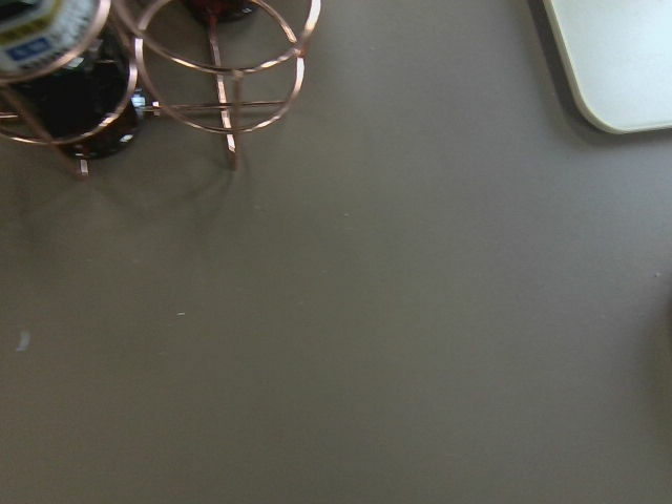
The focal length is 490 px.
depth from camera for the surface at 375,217 33.4 cm.
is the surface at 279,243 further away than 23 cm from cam Yep.
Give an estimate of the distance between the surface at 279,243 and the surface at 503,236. 16.2 cm.
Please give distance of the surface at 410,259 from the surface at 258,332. 11.3 cm.
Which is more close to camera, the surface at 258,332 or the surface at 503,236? The surface at 258,332.
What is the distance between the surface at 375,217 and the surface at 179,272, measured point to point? 13.3 cm.
